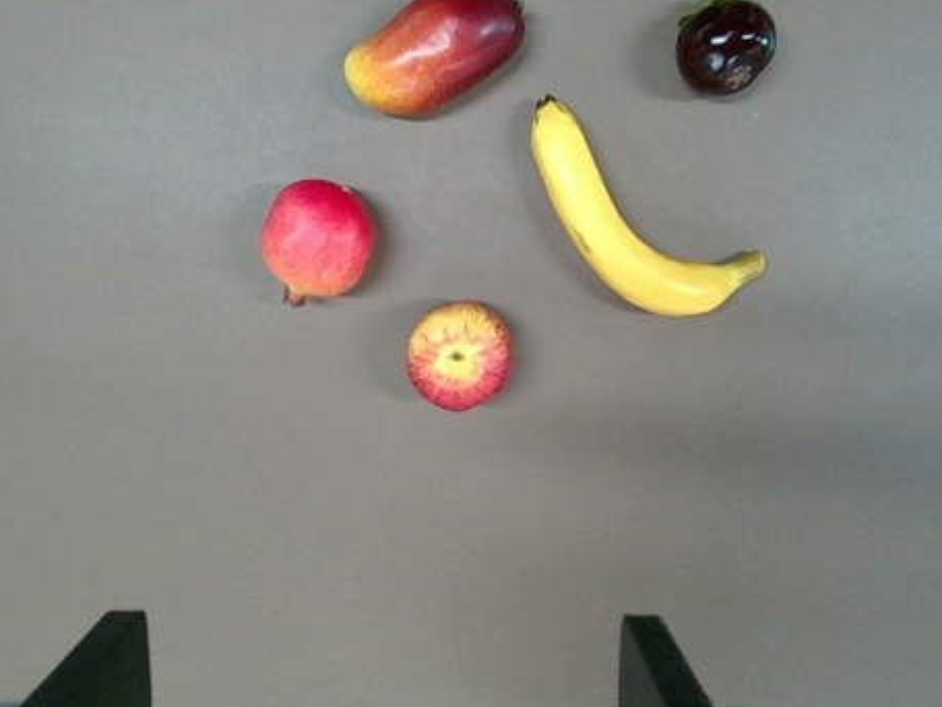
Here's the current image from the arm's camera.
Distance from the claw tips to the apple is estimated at 0.37 m.
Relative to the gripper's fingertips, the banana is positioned 0.14 m to the right, 0.11 m up and 0.39 m forward.
